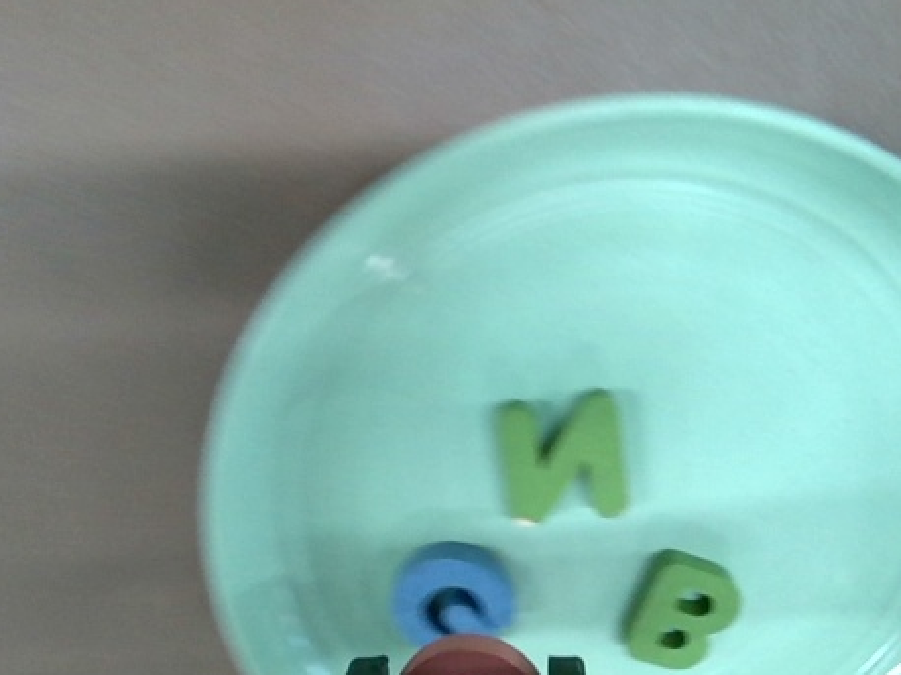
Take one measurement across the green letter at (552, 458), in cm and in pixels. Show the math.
True span ~ 2.8 cm
Endpoints: (502, 465), (618, 450)
Span in pixels = sqrt((618 - 502)**2 + (465 - 450)**2) = 117 px
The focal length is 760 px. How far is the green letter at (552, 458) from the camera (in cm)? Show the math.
Distance = focal length * true span / span in pixels = 760 * 2.8 / 117 = 18.2 cm
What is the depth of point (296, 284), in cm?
15.4
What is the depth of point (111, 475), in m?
0.20
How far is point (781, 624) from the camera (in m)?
0.21
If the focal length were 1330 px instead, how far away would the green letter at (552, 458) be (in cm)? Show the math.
Distance = focal length * true span / span in pixels = 1330 * 2.8 / 117 = 31.8 cm
